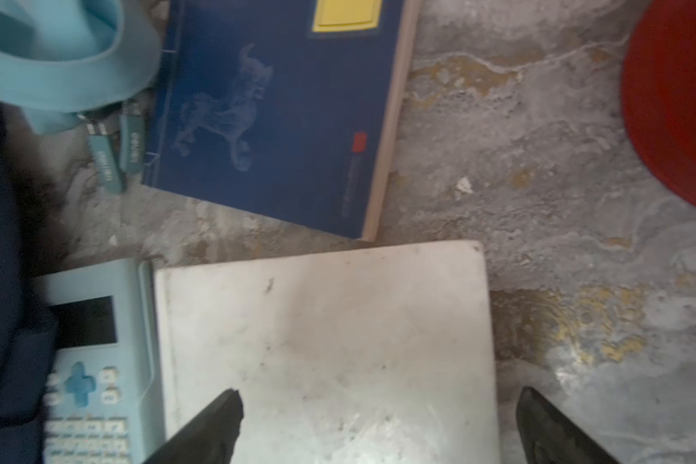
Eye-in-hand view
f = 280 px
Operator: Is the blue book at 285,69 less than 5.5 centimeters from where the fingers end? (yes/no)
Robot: no
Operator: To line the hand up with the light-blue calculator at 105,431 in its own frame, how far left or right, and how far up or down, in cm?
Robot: Go 14.0 centimeters to the left and 6.1 centimeters down.
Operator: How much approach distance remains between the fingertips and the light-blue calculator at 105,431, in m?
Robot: The light-blue calculator at 105,431 is 0.029 meters ahead.
